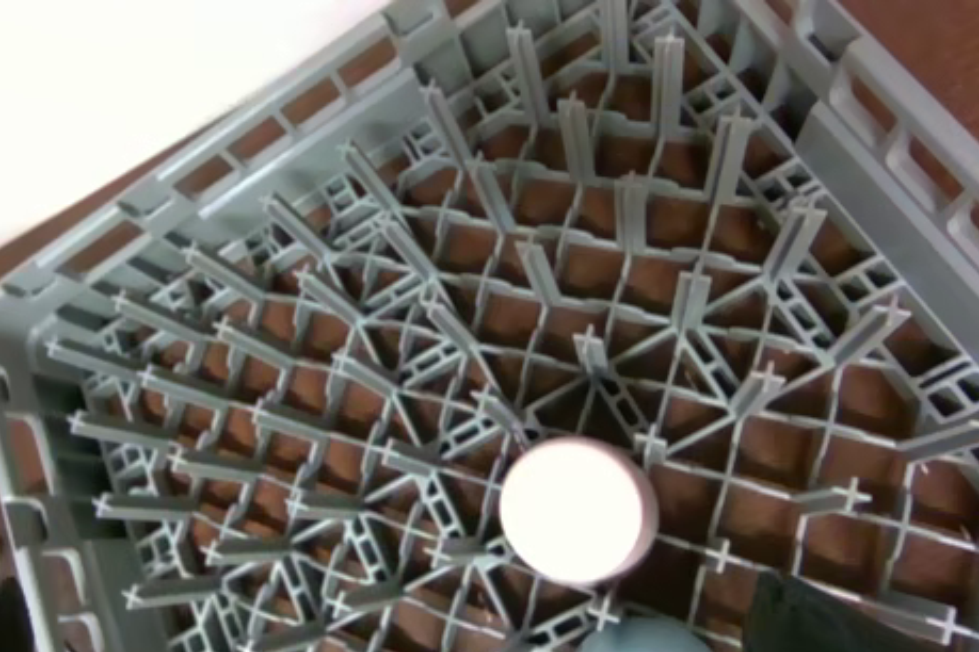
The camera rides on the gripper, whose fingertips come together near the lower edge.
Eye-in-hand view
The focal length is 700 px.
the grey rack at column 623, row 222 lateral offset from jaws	11.9 cm right.
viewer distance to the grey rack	36.1 cm.
